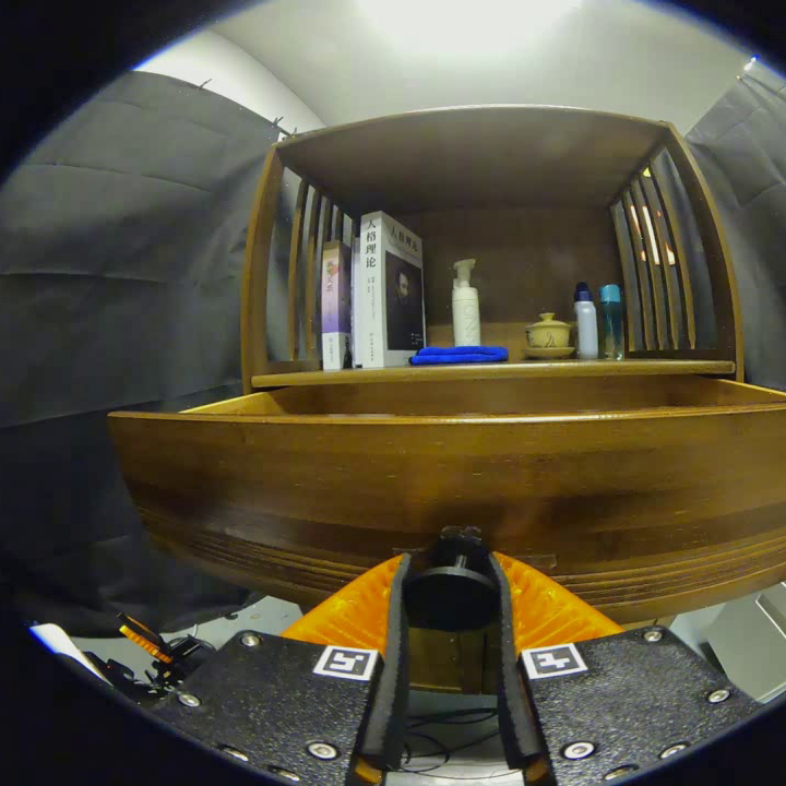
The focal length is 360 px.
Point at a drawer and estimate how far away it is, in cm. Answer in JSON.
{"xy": [668, 487], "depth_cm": 12.1}
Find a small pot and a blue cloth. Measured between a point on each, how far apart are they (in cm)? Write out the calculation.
Small pot: pixel (547, 334), depth ≈ 53.7 cm
Blue cloth: pixel (430, 356), depth ≈ 54.1 cm
Gap across the image ≈ 18.7 cm
Depth gap = 54.1 − 53.7 = 0.4 cm
Distance = √(gap across the image² + depth gap²) = √(18.7² + 0.4²) = 18.7 cm
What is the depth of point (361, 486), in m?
0.140
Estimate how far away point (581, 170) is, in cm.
44.6
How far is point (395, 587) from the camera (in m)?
0.104
